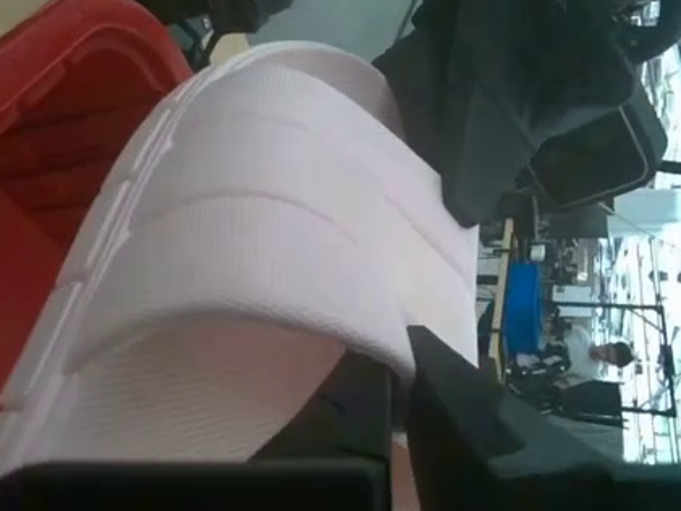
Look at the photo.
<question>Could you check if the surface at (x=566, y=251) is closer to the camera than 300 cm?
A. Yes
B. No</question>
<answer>B</answer>
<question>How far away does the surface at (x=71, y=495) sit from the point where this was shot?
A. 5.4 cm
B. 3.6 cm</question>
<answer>B</answer>
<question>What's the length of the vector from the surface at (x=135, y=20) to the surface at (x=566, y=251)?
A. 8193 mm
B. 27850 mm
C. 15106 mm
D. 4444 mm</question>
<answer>D</answer>
